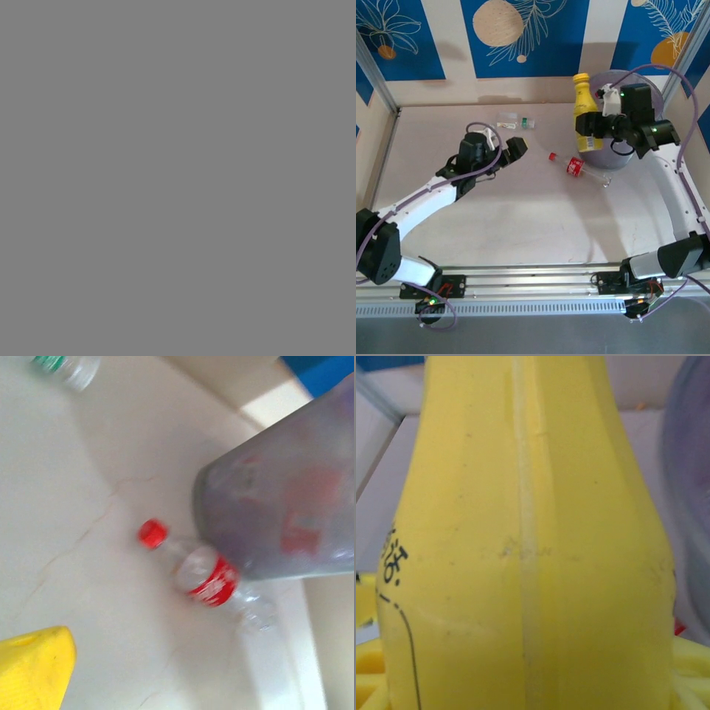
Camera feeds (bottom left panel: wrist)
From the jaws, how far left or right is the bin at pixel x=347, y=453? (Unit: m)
Estimate: 0.129 m right.
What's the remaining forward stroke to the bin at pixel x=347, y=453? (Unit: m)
It's 0.225 m.
